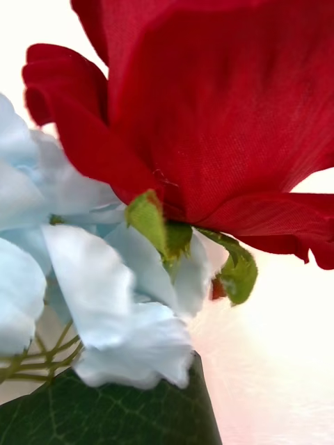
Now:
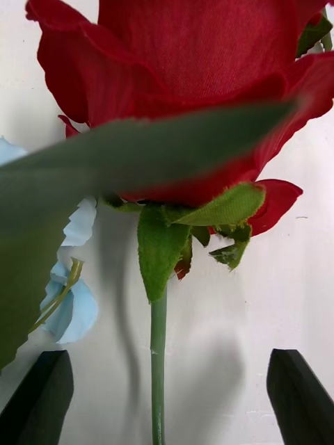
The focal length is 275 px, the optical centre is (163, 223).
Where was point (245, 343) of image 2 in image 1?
out of view
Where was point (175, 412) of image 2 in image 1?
out of view
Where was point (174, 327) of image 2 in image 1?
out of view
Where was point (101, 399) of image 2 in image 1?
out of view
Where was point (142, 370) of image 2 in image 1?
out of view
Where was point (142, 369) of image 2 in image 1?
out of view
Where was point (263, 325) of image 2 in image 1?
out of view
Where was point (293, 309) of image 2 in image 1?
out of view
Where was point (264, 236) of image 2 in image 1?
out of view
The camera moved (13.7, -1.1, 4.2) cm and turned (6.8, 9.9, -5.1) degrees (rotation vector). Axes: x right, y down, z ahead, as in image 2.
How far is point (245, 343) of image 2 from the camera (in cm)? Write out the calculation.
Match in image 1: out of view, so can't triangulate
Depth by eye ~ 11.9 cm
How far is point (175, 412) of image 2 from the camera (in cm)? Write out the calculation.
Match in image 1: out of view, so can't triangulate
Depth by eye ~ 11.0 cm
